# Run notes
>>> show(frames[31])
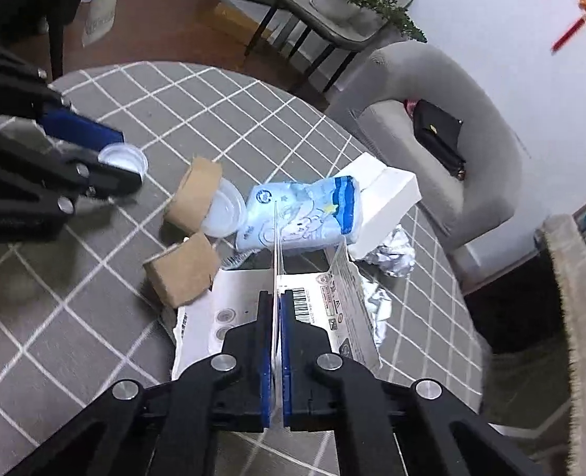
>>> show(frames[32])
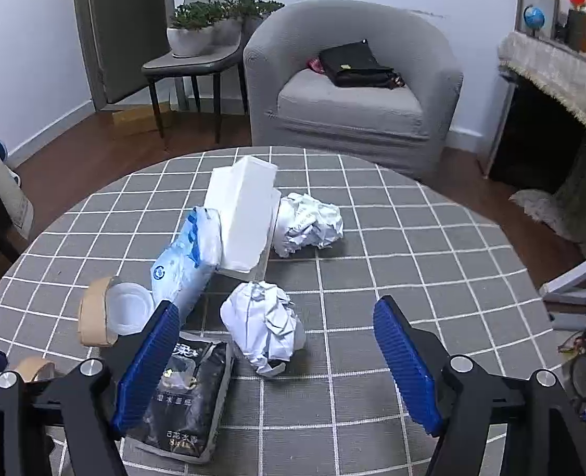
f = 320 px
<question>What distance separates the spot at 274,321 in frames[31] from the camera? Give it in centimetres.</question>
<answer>10.7</answer>
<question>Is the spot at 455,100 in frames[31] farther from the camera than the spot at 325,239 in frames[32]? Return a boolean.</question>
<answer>true</answer>
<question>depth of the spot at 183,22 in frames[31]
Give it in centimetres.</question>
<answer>132.8</answer>
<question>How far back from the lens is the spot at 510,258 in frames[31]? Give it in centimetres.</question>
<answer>130.3</answer>
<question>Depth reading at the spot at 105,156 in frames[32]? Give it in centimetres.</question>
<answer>142.2</answer>
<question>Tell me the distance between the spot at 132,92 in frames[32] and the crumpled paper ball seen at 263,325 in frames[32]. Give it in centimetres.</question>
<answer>272.1</answer>
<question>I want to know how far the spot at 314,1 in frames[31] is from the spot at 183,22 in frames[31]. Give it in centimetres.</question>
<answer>70.8</answer>
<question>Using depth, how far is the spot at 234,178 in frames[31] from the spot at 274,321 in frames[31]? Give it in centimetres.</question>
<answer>15.0</answer>
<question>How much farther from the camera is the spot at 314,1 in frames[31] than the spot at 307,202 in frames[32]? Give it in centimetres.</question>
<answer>89.5</answer>
